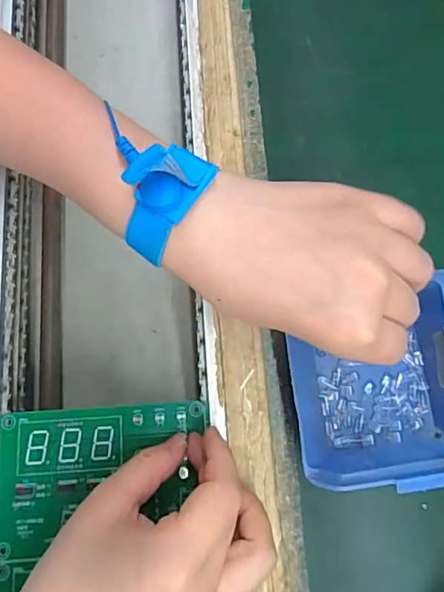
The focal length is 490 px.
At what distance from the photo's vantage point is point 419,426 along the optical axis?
0.315 meters

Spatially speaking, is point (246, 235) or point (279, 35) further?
point (279, 35)

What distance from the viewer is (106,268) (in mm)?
441

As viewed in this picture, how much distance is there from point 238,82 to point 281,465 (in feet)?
0.792

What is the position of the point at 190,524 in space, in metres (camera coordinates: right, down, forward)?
(-0.014, 0.097, 0.244)

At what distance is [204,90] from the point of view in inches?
12.58

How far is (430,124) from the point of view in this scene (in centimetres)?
32.8

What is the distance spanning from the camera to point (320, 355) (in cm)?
31.2

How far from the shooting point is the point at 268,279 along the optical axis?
0.674 feet

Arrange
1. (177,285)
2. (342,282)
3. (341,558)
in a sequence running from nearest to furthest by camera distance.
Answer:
(342,282)
(341,558)
(177,285)

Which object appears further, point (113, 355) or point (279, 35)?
point (113, 355)

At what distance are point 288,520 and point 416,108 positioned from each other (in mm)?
270

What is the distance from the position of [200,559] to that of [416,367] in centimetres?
16.4

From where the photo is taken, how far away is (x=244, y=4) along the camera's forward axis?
1.052 feet

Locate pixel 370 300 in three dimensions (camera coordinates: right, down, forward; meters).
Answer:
(0.057, -0.001, 0.197)

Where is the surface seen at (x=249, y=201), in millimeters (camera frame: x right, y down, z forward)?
(12, -43, 211)

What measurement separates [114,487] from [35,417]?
0.241ft

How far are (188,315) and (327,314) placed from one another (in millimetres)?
229

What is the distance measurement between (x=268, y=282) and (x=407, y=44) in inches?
9.65

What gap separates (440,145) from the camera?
327 millimetres

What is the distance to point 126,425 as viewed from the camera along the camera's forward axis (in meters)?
0.316

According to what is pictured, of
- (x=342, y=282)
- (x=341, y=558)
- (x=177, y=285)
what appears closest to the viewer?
(x=342, y=282)
